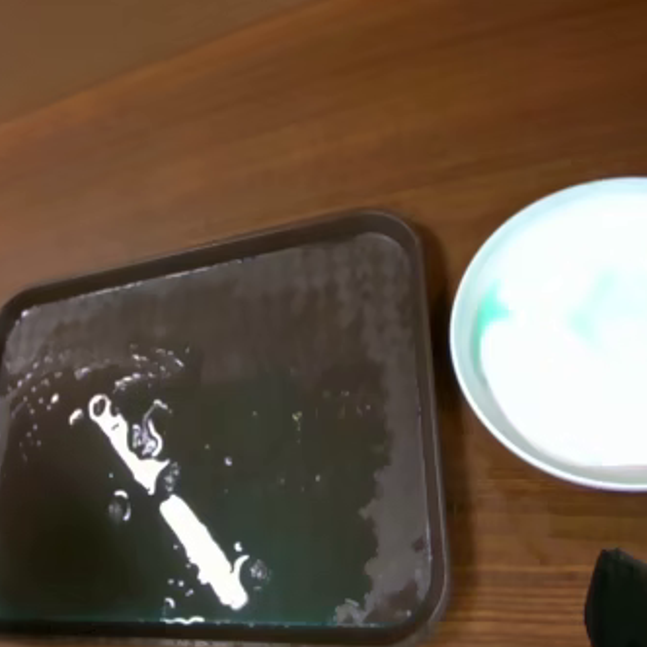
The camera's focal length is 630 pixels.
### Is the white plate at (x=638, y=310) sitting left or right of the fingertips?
Right.

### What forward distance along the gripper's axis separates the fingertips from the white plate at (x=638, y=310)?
About 28.0 cm.

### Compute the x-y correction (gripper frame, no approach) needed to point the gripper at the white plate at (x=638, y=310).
Right: 20.9 cm; down: 6.5 cm.

